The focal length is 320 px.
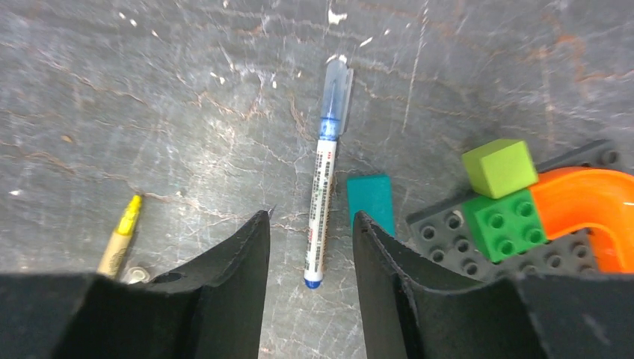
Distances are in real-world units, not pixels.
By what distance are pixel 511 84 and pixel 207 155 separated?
187mm

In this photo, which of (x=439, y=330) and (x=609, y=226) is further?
(x=609, y=226)

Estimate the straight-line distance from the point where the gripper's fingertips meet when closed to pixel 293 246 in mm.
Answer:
63

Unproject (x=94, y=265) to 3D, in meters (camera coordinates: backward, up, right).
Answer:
(-0.210, -0.055, -0.145)

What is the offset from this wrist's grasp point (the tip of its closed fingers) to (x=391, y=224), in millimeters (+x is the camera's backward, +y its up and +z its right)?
(-40, -9, 46)

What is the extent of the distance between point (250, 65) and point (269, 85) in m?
0.016

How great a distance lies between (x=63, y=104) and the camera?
7.66 inches

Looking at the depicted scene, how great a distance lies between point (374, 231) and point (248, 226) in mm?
48

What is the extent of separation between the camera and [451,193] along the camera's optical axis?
0.200 metres

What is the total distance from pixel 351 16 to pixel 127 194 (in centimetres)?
17.4

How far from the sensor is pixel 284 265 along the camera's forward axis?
0.683 ft

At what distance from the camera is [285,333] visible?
215mm

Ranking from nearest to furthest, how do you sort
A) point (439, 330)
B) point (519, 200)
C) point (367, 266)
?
point (439, 330) → point (367, 266) → point (519, 200)

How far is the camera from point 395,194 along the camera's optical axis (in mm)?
200

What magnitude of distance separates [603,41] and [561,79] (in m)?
0.030

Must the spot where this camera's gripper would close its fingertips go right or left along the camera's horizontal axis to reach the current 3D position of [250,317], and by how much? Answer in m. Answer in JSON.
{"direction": "left", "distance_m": 0.017}

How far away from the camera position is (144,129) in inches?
7.72

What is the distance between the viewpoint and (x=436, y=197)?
20.0 centimetres

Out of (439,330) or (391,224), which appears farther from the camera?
(391,224)

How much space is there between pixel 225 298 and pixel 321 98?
0.145 m

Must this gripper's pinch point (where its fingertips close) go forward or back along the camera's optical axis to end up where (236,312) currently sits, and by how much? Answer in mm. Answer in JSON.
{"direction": "back", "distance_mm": 73}

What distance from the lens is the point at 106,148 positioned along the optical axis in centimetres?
19.8

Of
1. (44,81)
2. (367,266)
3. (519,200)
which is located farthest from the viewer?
(44,81)

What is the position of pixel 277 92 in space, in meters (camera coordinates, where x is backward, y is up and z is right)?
(-0.192, 0.052, -0.023)

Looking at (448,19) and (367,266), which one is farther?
(448,19)

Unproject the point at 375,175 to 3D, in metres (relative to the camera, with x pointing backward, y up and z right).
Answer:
(-0.193, 0.003, 0.036)

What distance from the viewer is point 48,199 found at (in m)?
0.204
